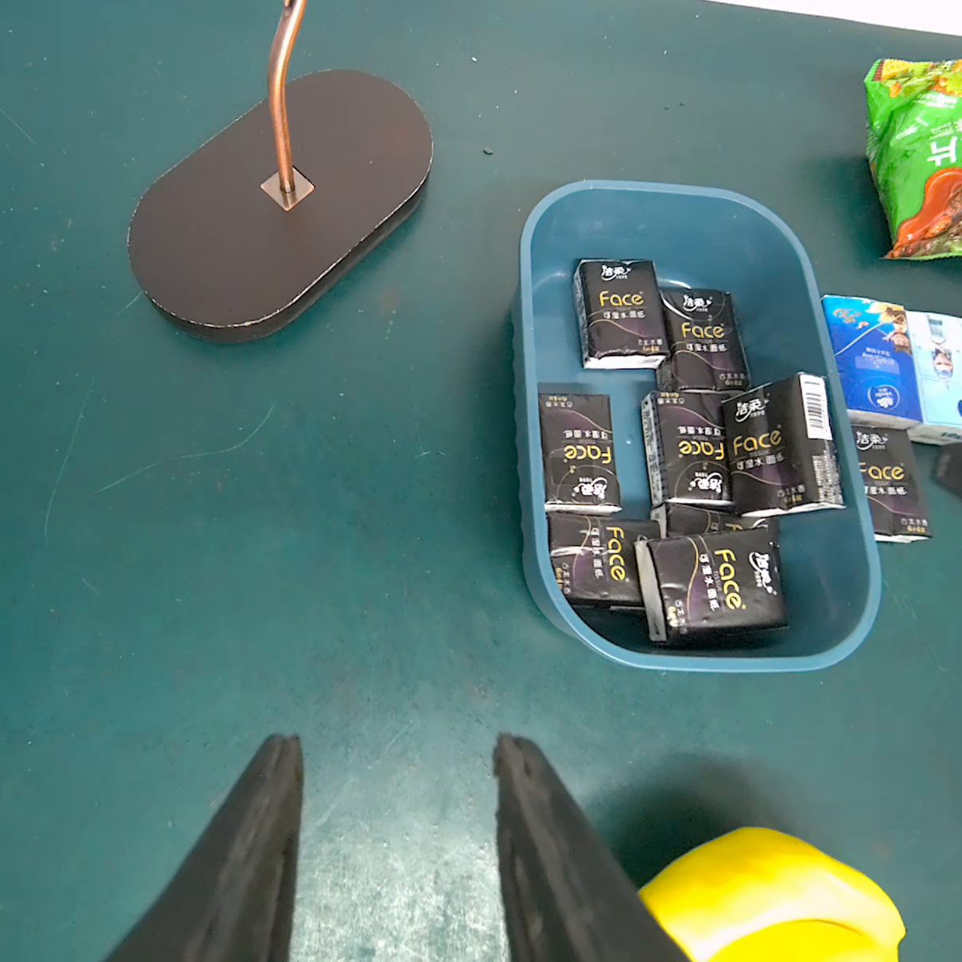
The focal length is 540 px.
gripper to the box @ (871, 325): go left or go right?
Right.
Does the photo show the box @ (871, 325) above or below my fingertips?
Above.
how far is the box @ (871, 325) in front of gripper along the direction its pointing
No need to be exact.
Roughly 26 centimeters.
